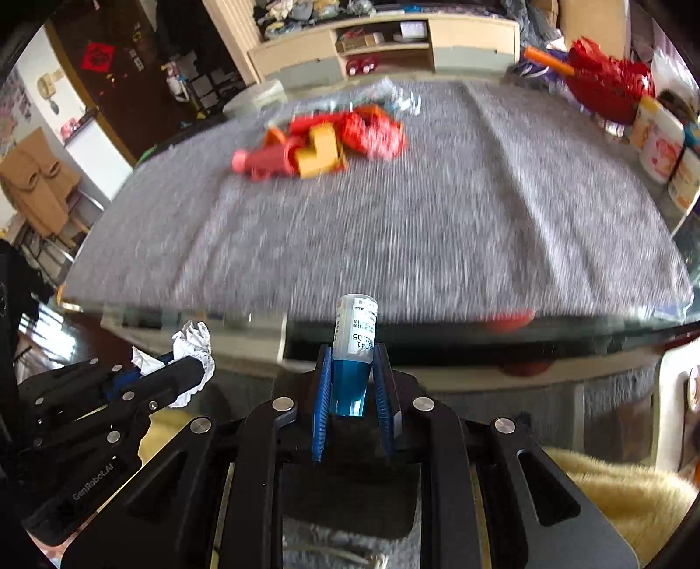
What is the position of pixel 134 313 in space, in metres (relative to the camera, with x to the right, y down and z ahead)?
(-0.239, 0.028, 0.229)

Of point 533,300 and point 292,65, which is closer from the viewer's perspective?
point 533,300

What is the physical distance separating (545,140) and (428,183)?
0.583 ft

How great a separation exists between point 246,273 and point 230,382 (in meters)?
0.485

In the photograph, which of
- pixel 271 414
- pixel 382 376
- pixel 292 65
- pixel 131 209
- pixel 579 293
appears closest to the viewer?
pixel 271 414

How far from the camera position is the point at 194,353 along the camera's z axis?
0.431ft

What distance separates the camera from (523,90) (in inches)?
11.14

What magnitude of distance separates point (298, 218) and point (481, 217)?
0.149 m

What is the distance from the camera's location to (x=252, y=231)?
22.9 centimetres

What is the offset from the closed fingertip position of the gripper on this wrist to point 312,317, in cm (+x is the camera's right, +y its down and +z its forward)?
(-2.5, -1.8, 4.3)

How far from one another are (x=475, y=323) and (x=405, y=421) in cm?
9.4

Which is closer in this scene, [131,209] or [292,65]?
[131,209]

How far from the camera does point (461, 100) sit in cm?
28.0

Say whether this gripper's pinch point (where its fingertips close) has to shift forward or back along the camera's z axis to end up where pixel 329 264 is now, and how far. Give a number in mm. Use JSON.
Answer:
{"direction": "forward", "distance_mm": 61}

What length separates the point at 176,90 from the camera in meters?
1.378

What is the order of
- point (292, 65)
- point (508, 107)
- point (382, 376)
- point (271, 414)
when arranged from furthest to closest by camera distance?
point (292, 65)
point (508, 107)
point (382, 376)
point (271, 414)

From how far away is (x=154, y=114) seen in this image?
1462 millimetres

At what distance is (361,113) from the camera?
0.747 ft

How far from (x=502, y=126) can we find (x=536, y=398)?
483mm

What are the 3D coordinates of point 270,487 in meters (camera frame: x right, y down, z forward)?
(-0.018, 0.046, 0.048)

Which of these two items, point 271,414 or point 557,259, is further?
point 557,259

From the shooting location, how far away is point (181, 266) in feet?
0.763

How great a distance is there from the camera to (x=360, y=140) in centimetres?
22.6

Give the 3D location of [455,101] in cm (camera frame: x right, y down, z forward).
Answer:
(14.4, -25.4, 28.2)

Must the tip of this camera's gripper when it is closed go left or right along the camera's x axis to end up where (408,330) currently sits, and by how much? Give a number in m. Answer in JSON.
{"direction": "right", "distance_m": 0.034}

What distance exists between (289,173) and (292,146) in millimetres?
28

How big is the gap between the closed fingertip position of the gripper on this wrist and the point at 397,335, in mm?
43
